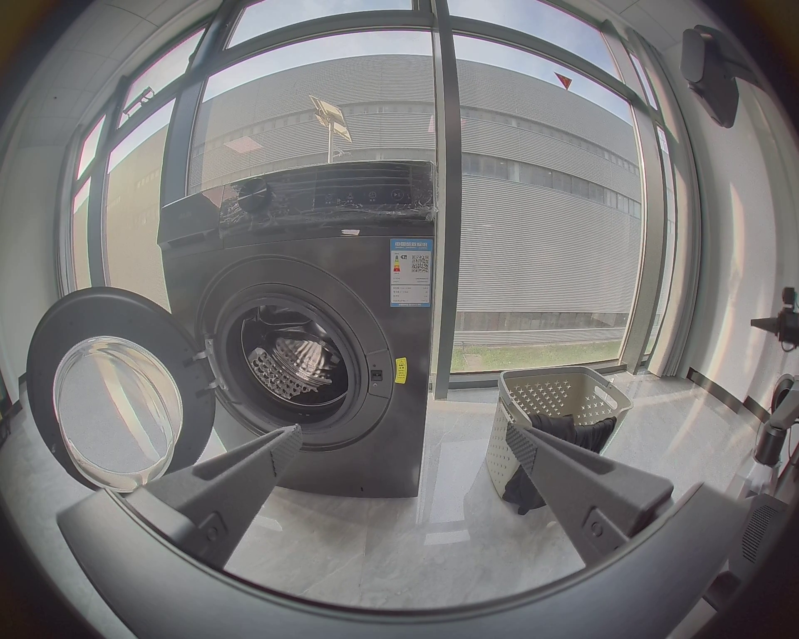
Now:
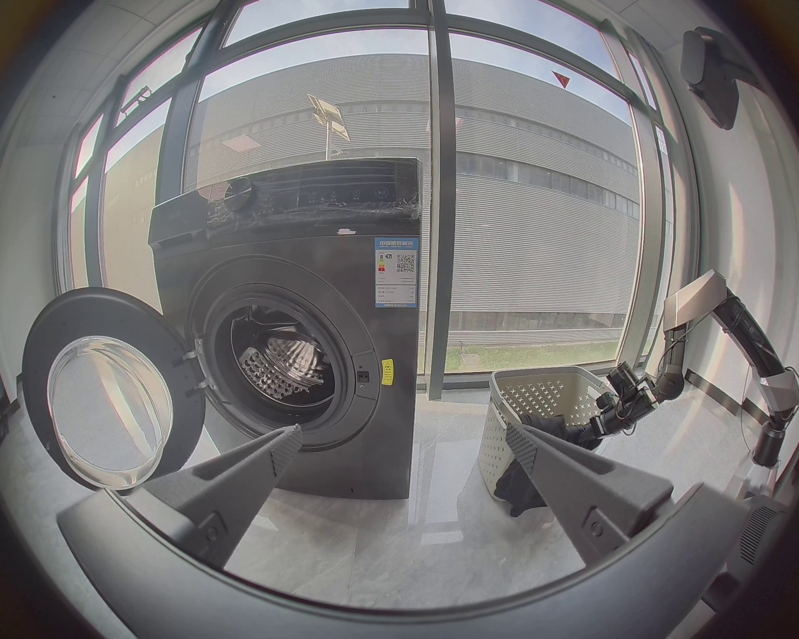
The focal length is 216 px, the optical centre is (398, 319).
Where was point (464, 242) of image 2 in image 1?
[466, 242]
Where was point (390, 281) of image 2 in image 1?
[405, 281]
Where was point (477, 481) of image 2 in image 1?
[485, 480]
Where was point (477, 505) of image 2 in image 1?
[484, 503]
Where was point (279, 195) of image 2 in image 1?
[294, 196]
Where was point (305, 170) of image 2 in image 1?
[320, 172]
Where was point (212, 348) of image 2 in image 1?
[223, 348]
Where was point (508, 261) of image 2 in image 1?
[511, 261]
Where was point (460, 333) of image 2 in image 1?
[462, 333]
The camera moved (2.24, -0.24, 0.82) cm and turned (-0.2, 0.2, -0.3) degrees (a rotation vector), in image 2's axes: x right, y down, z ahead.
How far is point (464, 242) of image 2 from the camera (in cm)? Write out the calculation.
Match in image 1: (466, 242)
Lens distortion: small
With the camera's turn undone = (466, 242) rotated by (0.2, -0.2, 0.3) degrees = (466, 242)
Shift in x = 466 − 464 = 2 px, too small to triangulate
Depth ≈ 94.6 cm
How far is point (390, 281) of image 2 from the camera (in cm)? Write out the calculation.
Match in image 1: (405, 281)
Lens distortion: small
With the camera's turn undone = (405, 281) rotated by (0.2, -0.2, 0.3) degrees = (404, 280)
Shift in x = 404 − 390 = 14 px
Pixels from centre = 404 − 398 = 6 px
Depth = (focal length × move right − pixels from centre × move ahead) ÷ shift = (216 × 2.24 − 6 × 0.82) ÷ 14 = (483.84 − 4.92) ÷ 14 = 478.92 ÷ 14 = 34.2 cm
